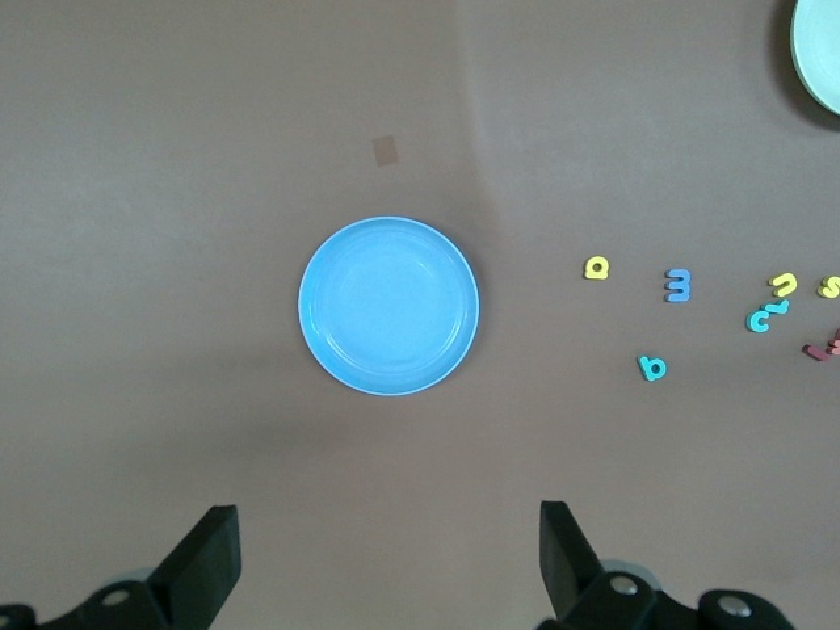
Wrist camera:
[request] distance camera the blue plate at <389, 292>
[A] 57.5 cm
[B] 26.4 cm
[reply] [A]
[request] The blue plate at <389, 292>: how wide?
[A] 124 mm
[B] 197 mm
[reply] [B]
